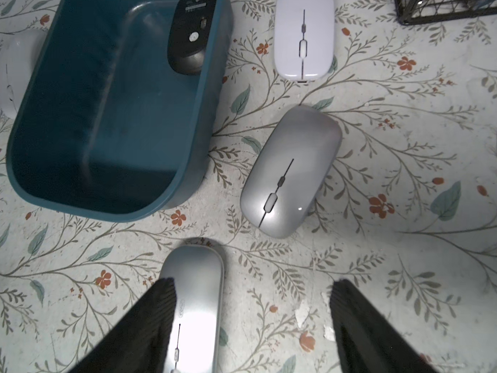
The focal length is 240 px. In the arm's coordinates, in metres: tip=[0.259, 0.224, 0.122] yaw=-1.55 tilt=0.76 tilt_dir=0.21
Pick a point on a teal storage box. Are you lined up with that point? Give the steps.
Teal storage box: pixel (106, 154)
Spot straight below the gripper: (282, 259)
Offset right in the picture ≈ -0.182 m
Offset up in the picture ≈ 0.093 m
Picture right, in the arm's axes = (cos(yaw), sin(yaw)) = (cos(-1.55), sin(-1.55)) = (0.021, -1.000)
Picture up, in the arm's axes = (-sin(yaw), cos(yaw)) = (1.000, 0.021)
Move = offset right × picture right + offset up × picture up = -0.182 × (0.021, -1.000) + 0.093 × (1.000, 0.021) = (0.089, 0.184) m
Target = tip + move = (0.259, 0.224) + (0.089, 0.184) = (0.348, 0.408) m
Length of the move = √(0.089² + 0.184²) = 0.204 m
Lined up (within 0.02 m)? 0.204 ≥ 0.02, so no
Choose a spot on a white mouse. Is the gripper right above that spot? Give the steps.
White mouse: pixel (305, 5)
Spot straight below the gripper: (282, 259)
Offset right in the picture ≈ 0.030 m
Offset up in the picture ≈ 0.216 m
Picture right, in the arm's axes = (cos(yaw), sin(yaw)) = (cos(-1.55), sin(-1.55)) = (0.021, -1.000)
Picture up, in the arm's axes = (-sin(yaw), cos(yaw)) = (1.000, 0.021)
Move = offset right × picture right + offset up × picture up = 0.030 × (0.021, -1.000) + 0.216 × (1.000, 0.021) = (0.217, -0.025) m
Target = tip + move = (0.259, 0.224) + (0.217, -0.025) = (0.476, 0.199) m
Length of the move = √(0.217² + (-0.025)²) = 0.218 m
Lined up (within 0.02 m)? 0.218 ≥ 0.02, so no
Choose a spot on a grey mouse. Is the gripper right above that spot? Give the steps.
Grey mouse: pixel (297, 154)
Spot straight below the gripper: (282, 259)
Offset right in the picture ≈ 0.017 m
Offset up in the picture ≈ 0.079 m
Picture right, in the arm's axes = (cos(yaw), sin(yaw)) = (cos(-1.55), sin(-1.55)) = (0.021, -1.000)
Picture up, in the arm's axes = (-sin(yaw), cos(yaw)) = (1.000, 0.021)
Move = offset right × picture right + offset up × picture up = 0.017 × (0.021, -1.000) + 0.079 × (1.000, 0.021) = (0.079, -0.015) m
Target = tip + move = (0.259, 0.224) + (0.079, -0.015) = (0.338, 0.209) m
Length of the move = √(0.079² + (-0.015)²) = 0.080 m
Lined up (within 0.02 m)? 0.080 ≥ 0.02, so no
